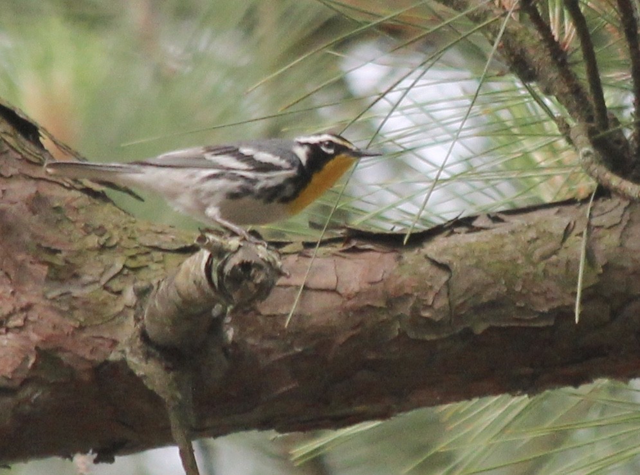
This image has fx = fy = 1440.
1. What length does the yellow-throated warbler have?
13.0 centimetres
